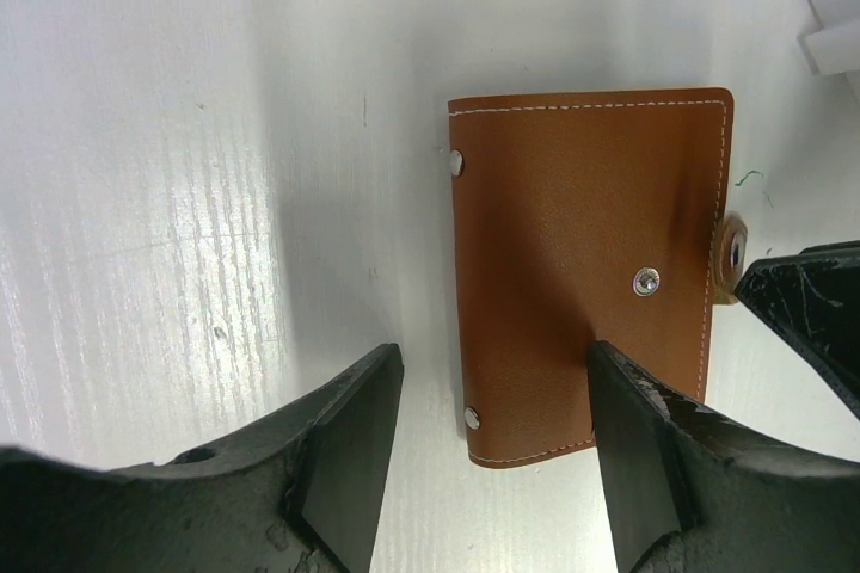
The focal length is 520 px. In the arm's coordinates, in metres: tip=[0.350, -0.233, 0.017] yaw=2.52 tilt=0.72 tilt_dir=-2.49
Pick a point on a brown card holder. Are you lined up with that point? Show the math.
Brown card holder: pixel (590, 179)
Where the gripper would land, going straight down: (492, 352)
Offset right in the image ≈ 0.025 m
Offset up in the image ≈ 0.049 m
Image right, in the arm's axes = (cos(yaw), sin(yaw)) = (cos(2.52), sin(2.52)) = (-0.813, 0.582)
Image up, in the arm's axes = (-sin(yaw), cos(yaw)) = (-0.582, -0.813)
Move = offset right * image right + offset up * image up = 0.025 * (-0.813, 0.582) + 0.049 * (-0.582, -0.813) = (-0.049, -0.025) m
Goal = tip + move = (0.350, -0.233) + (-0.049, -0.025) = (0.301, -0.258) m
Distance to move = sqrt((-0.049)^2 + (-0.025)^2) = 0.055 m
Lined up (within 0.02 m)? 0.055 >= 0.02, so no
